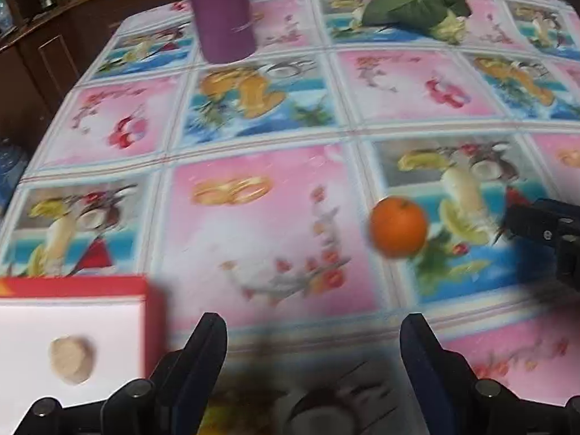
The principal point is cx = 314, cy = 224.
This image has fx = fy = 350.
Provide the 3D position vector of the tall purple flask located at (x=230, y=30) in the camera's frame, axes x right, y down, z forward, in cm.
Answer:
(-8.4, -20.1, 30.7)
